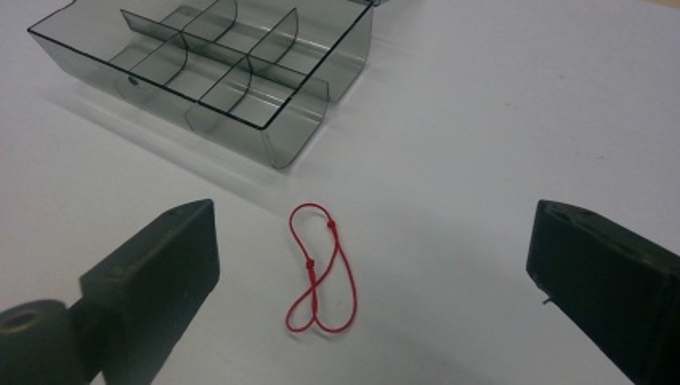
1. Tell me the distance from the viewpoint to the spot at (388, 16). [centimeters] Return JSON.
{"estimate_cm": 28.8}
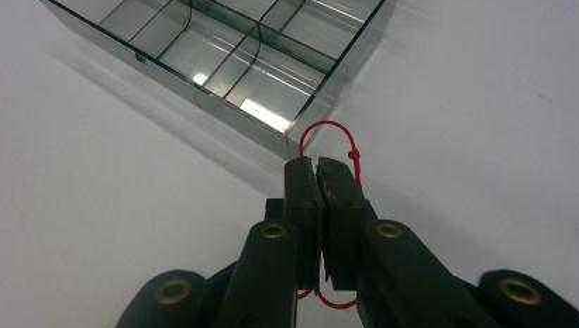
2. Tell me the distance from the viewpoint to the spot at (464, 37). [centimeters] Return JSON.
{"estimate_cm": 20.2}
